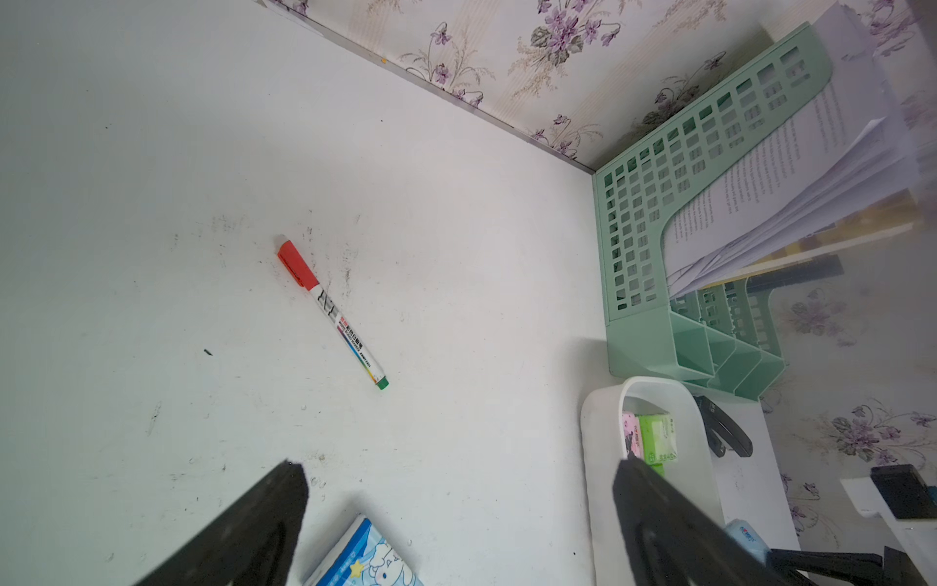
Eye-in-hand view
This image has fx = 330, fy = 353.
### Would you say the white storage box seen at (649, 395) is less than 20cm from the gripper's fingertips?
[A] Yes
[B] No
[B] No

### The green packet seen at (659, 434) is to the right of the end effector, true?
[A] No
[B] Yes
[B] Yes

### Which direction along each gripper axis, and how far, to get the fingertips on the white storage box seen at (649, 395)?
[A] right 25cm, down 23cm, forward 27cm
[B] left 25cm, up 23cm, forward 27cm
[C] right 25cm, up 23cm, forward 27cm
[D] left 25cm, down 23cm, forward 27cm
[A] right 25cm, down 23cm, forward 27cm

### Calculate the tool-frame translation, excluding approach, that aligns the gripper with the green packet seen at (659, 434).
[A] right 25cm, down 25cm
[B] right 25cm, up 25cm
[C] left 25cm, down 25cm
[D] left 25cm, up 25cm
[A] right 25cm, down 25cm

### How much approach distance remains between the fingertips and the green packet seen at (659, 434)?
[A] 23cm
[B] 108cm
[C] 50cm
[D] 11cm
[A] 23cm

